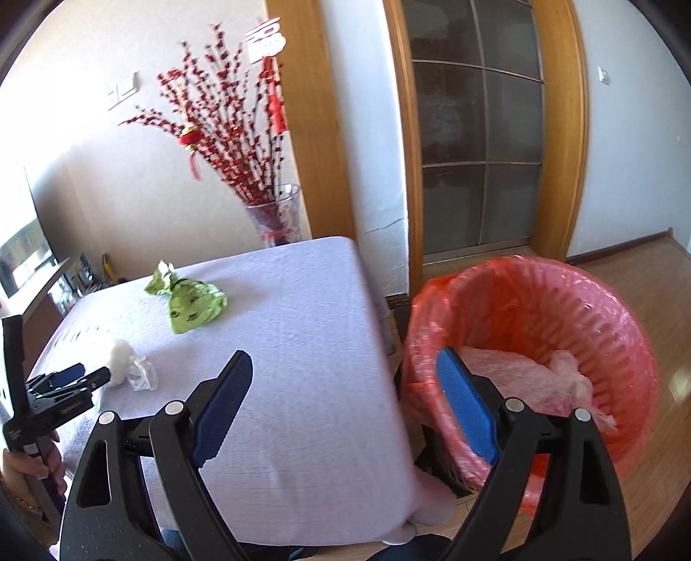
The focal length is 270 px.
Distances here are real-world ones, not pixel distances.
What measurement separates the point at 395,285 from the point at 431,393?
0.99 m

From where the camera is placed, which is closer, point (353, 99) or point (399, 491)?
point (399, 491)

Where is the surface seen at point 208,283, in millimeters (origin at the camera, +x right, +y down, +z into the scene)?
(-205, 4, 365)

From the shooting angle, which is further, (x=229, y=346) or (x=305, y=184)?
(x=305, y=184)

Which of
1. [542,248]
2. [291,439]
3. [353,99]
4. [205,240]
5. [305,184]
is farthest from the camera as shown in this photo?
[542,248]

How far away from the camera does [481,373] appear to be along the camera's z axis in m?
0.28

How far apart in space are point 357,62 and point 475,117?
69.3 cm

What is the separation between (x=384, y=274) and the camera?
1.11 m

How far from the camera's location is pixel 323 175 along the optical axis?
81.9cm

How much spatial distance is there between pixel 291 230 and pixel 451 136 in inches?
37.37

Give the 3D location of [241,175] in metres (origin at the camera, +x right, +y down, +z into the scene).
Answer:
(-0.202, -0.204, 0.466)

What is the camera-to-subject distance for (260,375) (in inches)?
8.83

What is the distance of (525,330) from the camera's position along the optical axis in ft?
1.02

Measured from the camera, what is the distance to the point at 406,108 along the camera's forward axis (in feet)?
2.33

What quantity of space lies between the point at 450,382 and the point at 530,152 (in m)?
1.59

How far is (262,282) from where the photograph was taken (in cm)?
34.6

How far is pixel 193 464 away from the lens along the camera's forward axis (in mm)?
49
